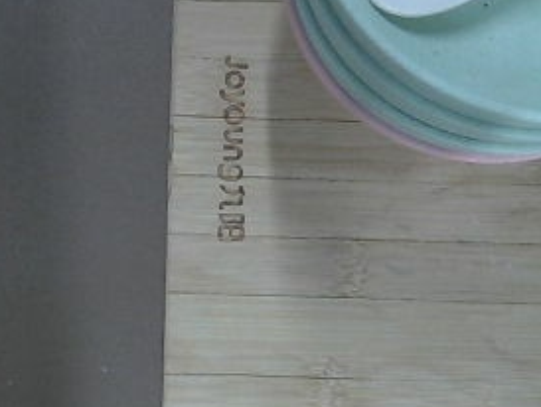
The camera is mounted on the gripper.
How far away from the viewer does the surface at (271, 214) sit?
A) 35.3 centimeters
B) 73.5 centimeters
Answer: A)
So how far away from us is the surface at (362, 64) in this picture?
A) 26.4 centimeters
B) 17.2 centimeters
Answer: A)
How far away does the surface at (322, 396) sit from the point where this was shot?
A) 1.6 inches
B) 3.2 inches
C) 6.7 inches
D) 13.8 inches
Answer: D)
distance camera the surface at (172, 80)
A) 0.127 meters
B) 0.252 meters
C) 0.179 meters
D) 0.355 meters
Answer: D)
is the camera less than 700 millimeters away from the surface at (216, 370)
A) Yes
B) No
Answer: A)
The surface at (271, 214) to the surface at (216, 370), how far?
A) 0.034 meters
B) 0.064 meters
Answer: B)
